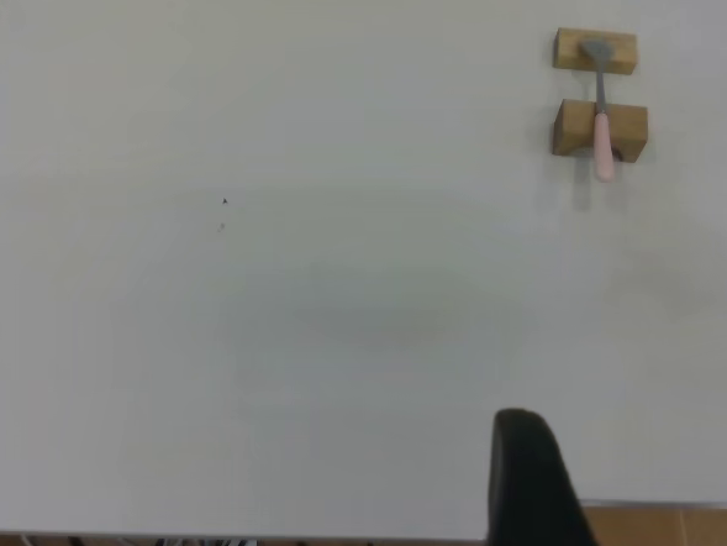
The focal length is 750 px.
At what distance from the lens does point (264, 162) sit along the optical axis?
57.1 cm

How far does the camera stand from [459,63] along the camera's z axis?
61.1 cm

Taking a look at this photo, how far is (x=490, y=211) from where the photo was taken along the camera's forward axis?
548mm

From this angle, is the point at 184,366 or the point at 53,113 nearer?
the point at 184,366

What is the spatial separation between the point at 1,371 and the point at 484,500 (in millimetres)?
321

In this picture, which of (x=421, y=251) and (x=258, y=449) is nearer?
(x=258, y=449)

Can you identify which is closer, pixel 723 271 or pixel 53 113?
pixel 723 271

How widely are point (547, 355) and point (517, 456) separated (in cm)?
40.6

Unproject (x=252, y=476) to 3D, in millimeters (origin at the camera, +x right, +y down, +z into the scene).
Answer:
(-68, 125, 466)

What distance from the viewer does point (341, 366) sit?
0.496 meters

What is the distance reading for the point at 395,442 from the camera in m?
0.473

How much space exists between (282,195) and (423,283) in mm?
125

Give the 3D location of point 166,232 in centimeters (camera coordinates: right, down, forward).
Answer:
(-14.1, -2.9, 54.4)

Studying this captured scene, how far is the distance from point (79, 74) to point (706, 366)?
0.512 m

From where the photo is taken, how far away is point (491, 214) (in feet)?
1.793

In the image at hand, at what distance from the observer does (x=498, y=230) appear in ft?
1.773

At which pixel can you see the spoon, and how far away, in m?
(602, 121), 0.531 m

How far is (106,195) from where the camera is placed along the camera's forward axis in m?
0.559
